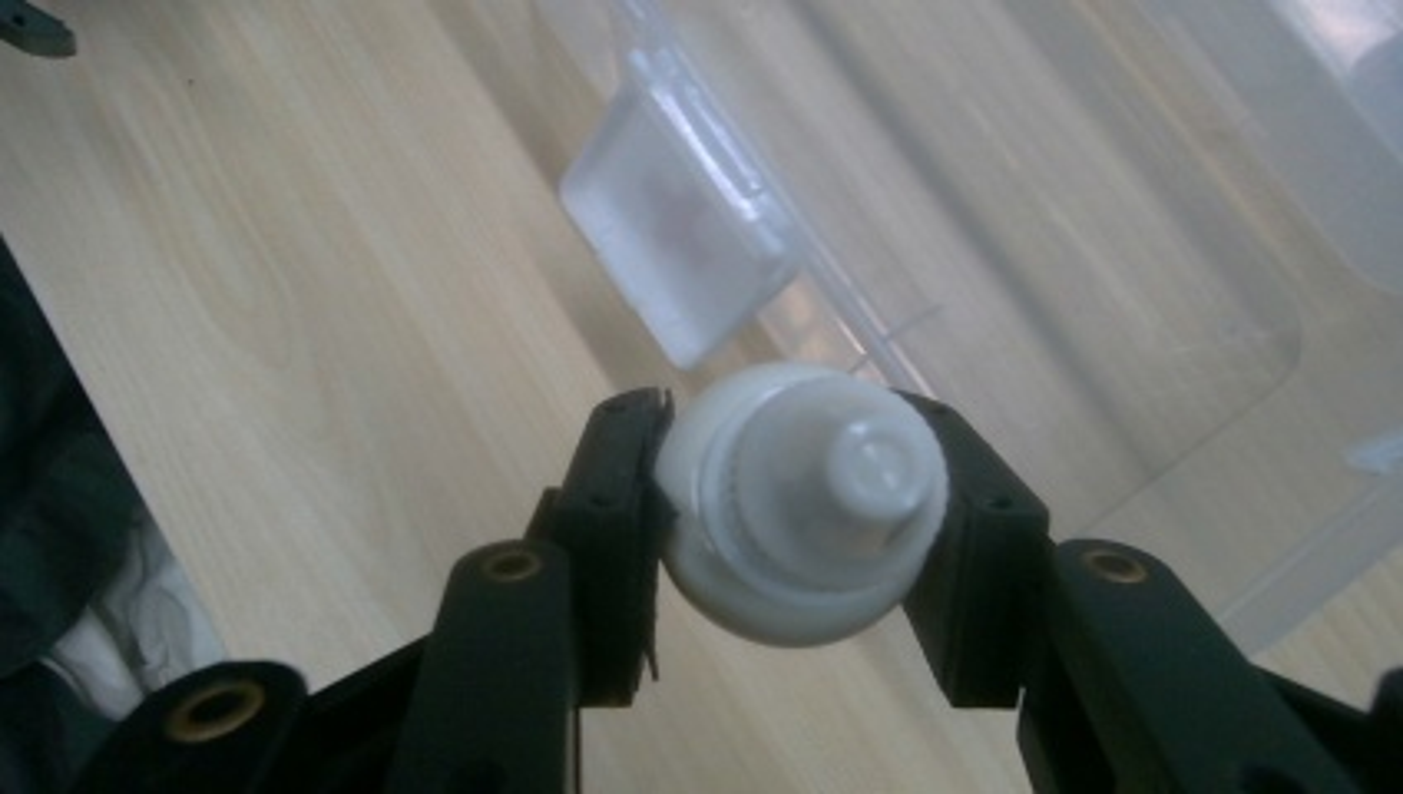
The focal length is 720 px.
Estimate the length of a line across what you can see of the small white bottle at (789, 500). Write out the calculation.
True size ≈ 3.2 cm
Edge pixels: (666, 445), (922, 561)
Size in pixels = √((922 − 666)² + (561 − 445)²) = 281 px
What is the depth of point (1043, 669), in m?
0.07
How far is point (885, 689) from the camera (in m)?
0.25
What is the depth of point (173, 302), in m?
0.26
